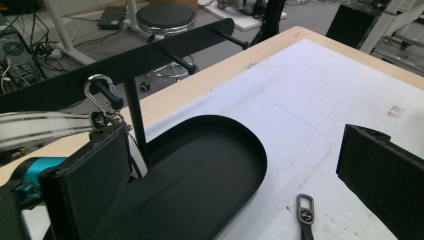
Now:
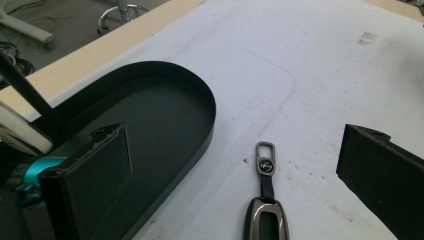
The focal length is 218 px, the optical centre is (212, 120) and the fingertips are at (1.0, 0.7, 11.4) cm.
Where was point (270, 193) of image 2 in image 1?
[310, 239]
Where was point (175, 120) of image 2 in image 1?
[230, 165]
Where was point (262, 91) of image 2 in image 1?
[302, 149]
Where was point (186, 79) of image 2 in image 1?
[240, 132]
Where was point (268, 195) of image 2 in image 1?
out of view
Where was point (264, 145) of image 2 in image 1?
[304, 197]
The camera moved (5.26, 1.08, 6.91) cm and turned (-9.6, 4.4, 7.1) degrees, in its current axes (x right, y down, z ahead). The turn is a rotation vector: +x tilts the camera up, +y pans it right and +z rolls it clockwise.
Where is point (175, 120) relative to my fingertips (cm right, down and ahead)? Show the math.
Same point in image 1: (230, 165)
Lens distortion: small
Corrected for the turn = (230, 165) rotated by (9.6, -4.4, -7.1) degrees = (216, 126)
Disparity in x = 216 - 175 = 41 px
Pixels from centre = 216 - 212 = 4 px
Depth = (focal length · move right - pixels from centre · move ahead) / disparity = (218 · 5.26 - 4 · 6.91) / 41 = (1146.68 - 27.64) / 41 = 1119.04 / 41 = 27.3 cm
Right of the camera = (x - centre x) · depth / focal length = (175 - 212) · 27.3 / 218 = -4.6 cm
Down from the camera = (y - centre y) · depth / focal length = (120 - 120) · 27.3 / 218 = 0.0 cm
From the fingertips = (right, down, depth) - fingertips = (-4.6, 0.0, 27.3) - (1.0, 0.7, 11.4) = (-5.6, -0.7, 15.9) cm
Would closing now pinch that exact spot? no
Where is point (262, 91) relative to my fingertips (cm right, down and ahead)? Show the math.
Same point in image 1: (302, 149)
Lens distortion: small
Corrected for the turn = (302, 149) rotated by (9.6, -4.4, -7.1) degrees = (283, 102)
Disparity in x = 283 - 262 = 21 px
Pixels from centre = 283 - 212 = 71 px
Depth = (focal length · move right - pixels from centre · move ahead) / disparity = (218 · 5.26 - 71 · 6.91) / 21 = (1146.68 - 490.61) / 21 = 656.07 / 21 = 31.2 cm
Right of the camera = (x - centre x) · depth / focal length = (262 - 212) · 31.2 / 218 = 7.2 cm
Down from the camera = (y - centre y) · depth / focal length = (91 - 120) · 31.2 / 218 = -4.2 cm
From the fingertips = (right, down, depth) - fingertips = (7.2, -4.2, 31.2) - (1.0, 0.7, 11.4) = (6.2, -4.9, 19.8) cm
Would closing now pinch that exact spot? no
